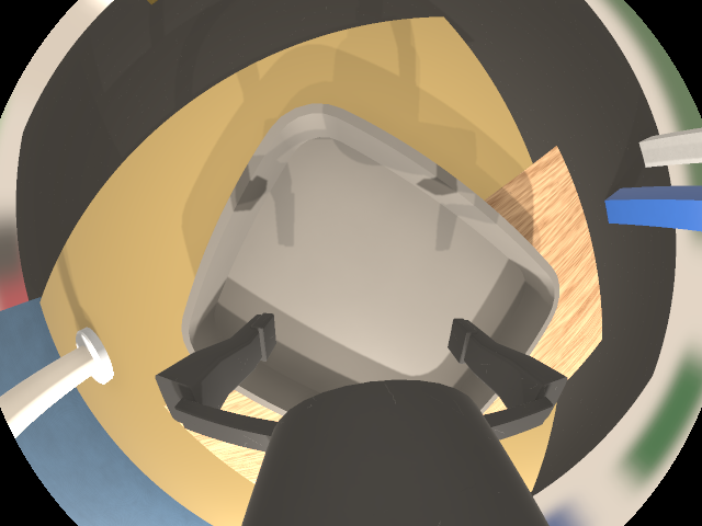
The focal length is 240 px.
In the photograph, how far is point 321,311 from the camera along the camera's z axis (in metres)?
0.178

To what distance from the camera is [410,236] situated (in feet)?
0.559

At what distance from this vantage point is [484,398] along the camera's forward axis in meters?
0.158

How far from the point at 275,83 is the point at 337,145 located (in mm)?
84

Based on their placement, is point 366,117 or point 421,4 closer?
point 366,117

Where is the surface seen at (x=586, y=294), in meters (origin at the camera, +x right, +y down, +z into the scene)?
(0.290, 0.038, 0.186)

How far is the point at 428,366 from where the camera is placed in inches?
7.38

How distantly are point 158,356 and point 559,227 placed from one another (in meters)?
0.454

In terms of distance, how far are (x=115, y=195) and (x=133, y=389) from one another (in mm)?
264

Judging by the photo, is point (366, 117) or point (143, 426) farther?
point (143, 426)

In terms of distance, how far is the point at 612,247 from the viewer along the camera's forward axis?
926mm

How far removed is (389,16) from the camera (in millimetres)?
729

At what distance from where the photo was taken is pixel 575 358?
200 millimetres

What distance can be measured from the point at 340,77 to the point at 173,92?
1351 mm

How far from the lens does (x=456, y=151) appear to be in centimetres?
16.4

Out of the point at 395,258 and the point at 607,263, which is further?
the point at 607,263

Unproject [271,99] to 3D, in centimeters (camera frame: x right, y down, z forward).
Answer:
(-6.6, -13.6, 15.5)
